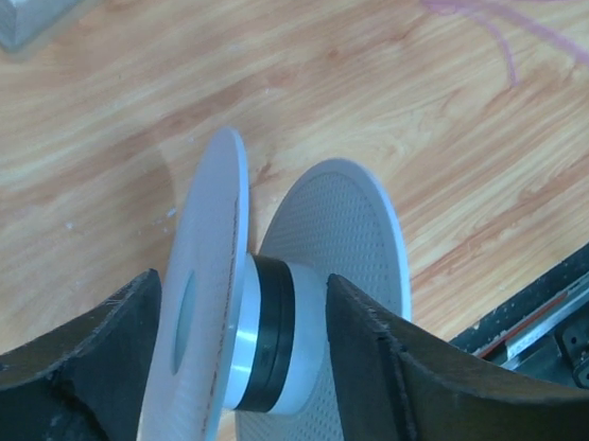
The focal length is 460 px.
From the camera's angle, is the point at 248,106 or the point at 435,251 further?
the point at 435,251

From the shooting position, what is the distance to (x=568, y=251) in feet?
1.487

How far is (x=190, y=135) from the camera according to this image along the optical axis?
326mm

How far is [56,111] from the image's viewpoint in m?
0.294

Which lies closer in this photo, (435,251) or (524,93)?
(435,251)

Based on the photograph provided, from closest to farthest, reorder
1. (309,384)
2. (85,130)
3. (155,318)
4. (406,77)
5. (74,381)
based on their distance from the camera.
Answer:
1. (74,381)
2. (155,318)
3. (309,384)
4. (85,130)
5. (406,77)

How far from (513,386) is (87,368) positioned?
68mm

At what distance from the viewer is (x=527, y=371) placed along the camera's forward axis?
0.441 meters

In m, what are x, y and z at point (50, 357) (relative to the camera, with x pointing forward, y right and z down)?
(0.073, -0.041, 0.023)

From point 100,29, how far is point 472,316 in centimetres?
37.7

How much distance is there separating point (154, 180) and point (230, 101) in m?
0.081

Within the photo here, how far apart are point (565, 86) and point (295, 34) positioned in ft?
0.866

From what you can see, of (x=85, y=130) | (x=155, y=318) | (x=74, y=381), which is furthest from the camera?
(x=85, y=130)

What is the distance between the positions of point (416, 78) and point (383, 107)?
4.0 centimetres

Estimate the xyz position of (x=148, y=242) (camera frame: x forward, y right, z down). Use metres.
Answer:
(0.316, -0.104, 0.015)

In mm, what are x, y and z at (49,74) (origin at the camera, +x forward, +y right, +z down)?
(292, -164, -98)

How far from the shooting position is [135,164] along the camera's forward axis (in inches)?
12.31

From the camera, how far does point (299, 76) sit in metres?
0.355

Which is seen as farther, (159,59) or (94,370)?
(159,59)

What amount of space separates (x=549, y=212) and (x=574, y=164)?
5.3 centimetres

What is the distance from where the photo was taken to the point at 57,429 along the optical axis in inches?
2.47

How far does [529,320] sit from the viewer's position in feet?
1.463

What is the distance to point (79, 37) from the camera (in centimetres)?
29.8
